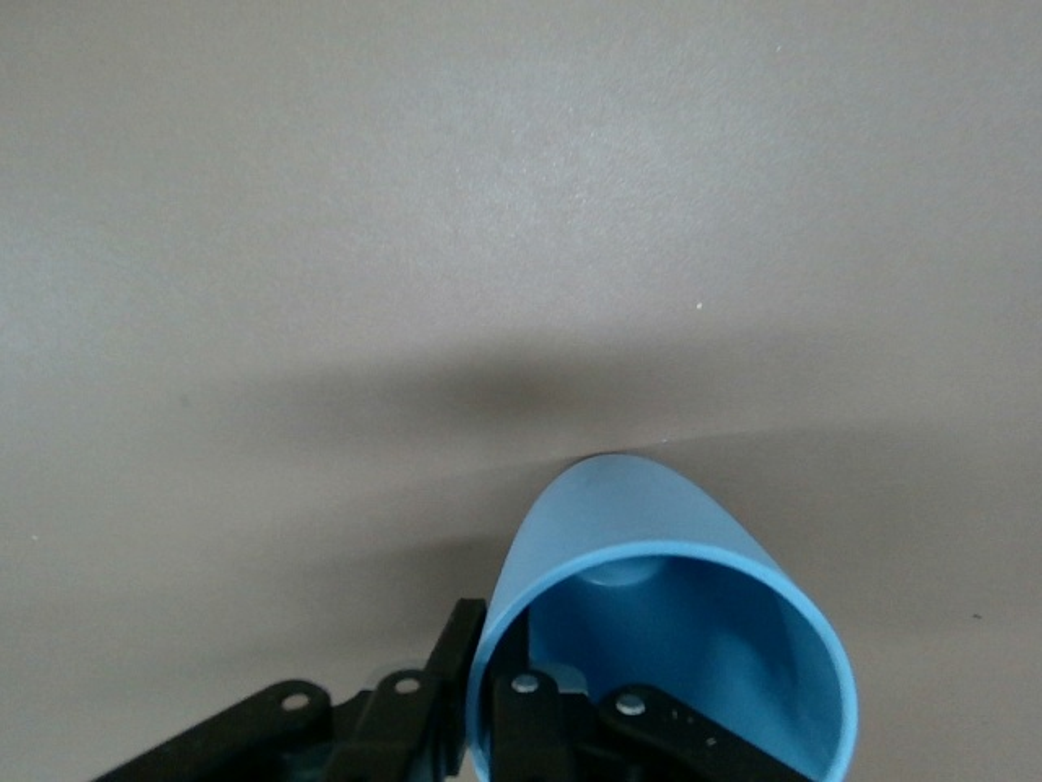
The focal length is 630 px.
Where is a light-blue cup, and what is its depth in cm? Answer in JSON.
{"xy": [642, 585], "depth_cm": 22.8}
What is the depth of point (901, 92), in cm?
19.1
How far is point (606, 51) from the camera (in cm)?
19.1
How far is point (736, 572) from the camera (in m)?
0.192
